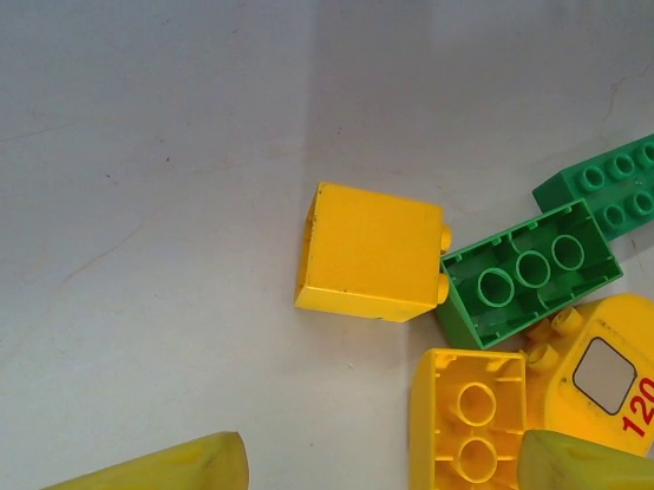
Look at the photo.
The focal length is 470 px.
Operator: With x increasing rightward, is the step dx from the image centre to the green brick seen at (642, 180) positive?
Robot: Yes
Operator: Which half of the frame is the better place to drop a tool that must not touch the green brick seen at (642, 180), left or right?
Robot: Left
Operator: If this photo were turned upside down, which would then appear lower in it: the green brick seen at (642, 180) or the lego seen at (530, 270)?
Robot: The green brick
